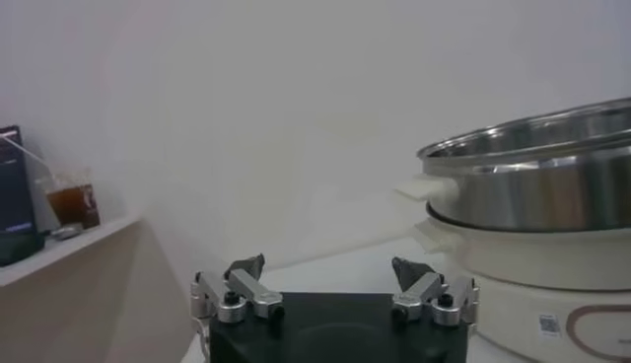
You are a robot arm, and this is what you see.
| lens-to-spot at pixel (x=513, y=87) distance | 68.9 cm |
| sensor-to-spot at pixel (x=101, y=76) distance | 70.3 cm |
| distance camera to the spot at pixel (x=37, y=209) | 72.1 cm |
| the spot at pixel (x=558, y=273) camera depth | 27.9 cm |
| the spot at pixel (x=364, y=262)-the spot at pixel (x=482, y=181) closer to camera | the spot at pixel (x=482, y=181) |
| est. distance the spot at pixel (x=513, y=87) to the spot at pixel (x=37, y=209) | 107.7 cm |
